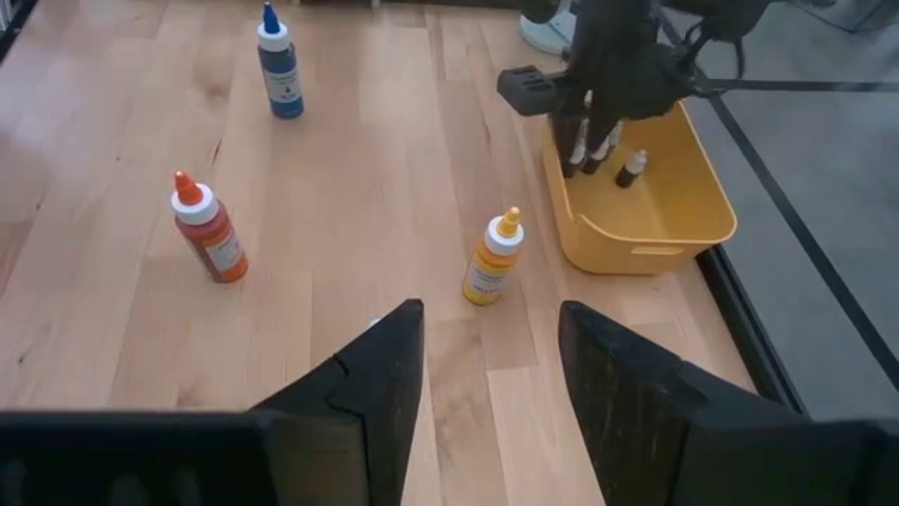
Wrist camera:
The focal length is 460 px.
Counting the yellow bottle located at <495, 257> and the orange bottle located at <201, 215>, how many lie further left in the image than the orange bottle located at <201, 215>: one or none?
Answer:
none
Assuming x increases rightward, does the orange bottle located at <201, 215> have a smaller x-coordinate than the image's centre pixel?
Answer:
yes
